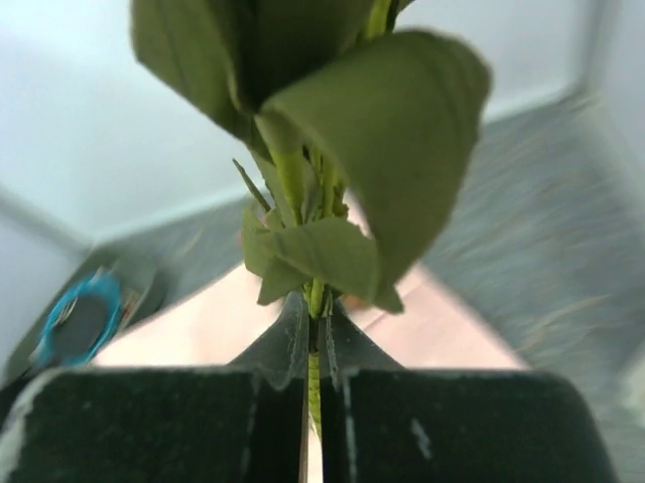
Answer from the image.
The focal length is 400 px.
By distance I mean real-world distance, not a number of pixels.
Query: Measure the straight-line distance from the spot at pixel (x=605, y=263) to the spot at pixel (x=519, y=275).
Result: It comes to 10.5 cm.
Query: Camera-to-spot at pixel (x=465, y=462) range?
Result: 2.9 cm or so.
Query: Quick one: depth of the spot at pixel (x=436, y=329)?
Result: It's roughly 54.8 cm from the lens.
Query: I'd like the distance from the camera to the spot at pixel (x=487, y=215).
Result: About 61.9 cm from the camera.
